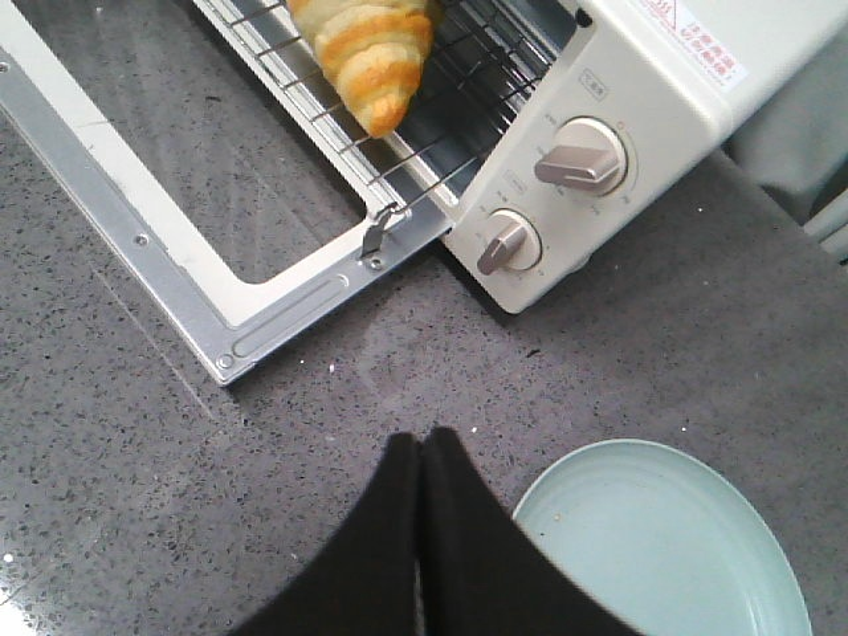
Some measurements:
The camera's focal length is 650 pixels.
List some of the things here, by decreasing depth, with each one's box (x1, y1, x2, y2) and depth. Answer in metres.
light green plate: [514, 440, 812, 636], 0.388 m
croissant: [288, 0, 439, 138], 0.328 m
white toaster oven: [0, 0, 848, 384], 0.304 m

